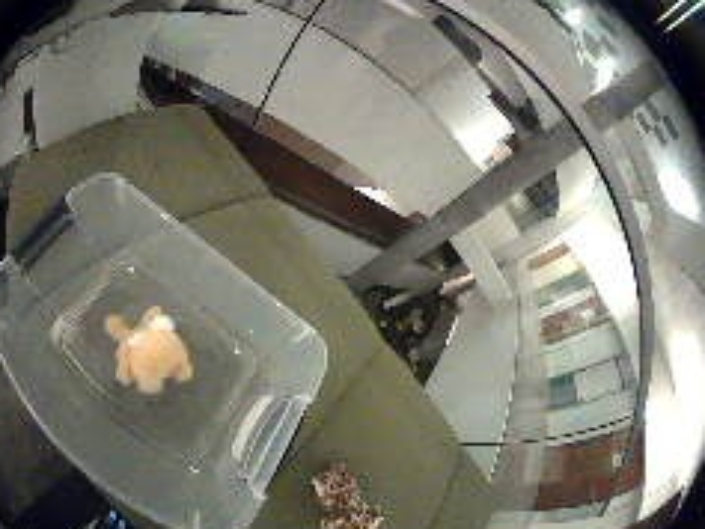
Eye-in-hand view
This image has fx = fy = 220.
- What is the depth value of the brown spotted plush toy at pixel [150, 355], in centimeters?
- In camera coordinates, the brown spotted plush toy at pixel [150, 355] has a depth of 24.4 centimeters.
